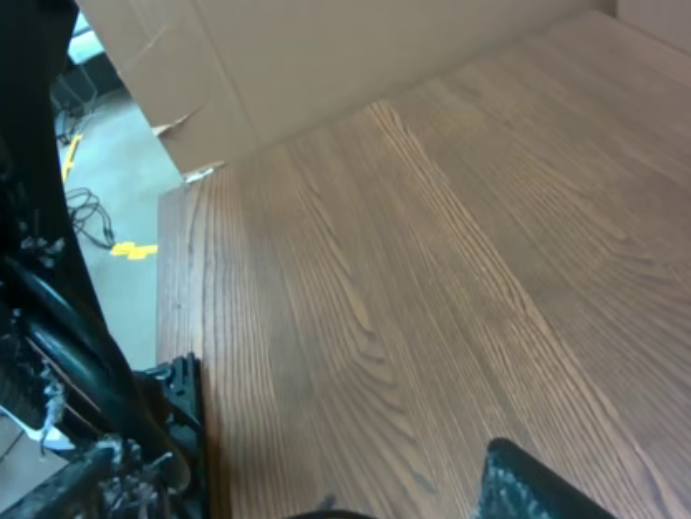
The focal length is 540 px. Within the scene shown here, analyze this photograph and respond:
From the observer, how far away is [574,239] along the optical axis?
0.595 m

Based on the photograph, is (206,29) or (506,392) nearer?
(506,392)

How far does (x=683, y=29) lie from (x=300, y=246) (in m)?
0.603

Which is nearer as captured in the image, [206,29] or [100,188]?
[206,29]

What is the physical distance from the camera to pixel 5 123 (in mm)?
92

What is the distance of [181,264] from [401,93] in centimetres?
46.2

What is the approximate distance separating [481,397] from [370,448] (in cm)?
11.3

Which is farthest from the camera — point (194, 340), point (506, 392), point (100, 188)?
point (100, 188)

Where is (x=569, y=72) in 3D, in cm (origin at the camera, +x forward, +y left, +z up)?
(81.5, -33.1, 27.8)

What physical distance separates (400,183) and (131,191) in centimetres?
234.9

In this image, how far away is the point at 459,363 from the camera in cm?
53.1

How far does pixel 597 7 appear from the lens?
3.027ft

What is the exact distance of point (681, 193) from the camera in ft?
1.957

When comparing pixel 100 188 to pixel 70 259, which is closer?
pixel 70 259

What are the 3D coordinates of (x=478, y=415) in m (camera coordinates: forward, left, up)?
(0.490, -0.119, -0.141)

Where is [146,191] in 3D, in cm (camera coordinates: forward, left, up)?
(271.3, 102.2, 34.8)

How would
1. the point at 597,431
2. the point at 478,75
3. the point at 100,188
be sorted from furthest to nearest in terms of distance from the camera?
the point at 100,188 > the point at 478,75 > the point at 597,431

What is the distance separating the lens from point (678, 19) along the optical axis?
2.499 feet

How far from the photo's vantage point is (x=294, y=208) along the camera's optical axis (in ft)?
2.586

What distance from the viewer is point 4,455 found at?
171.3cm

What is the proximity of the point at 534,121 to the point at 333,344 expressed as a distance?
42.7 cm

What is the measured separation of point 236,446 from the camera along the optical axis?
1.769 feet
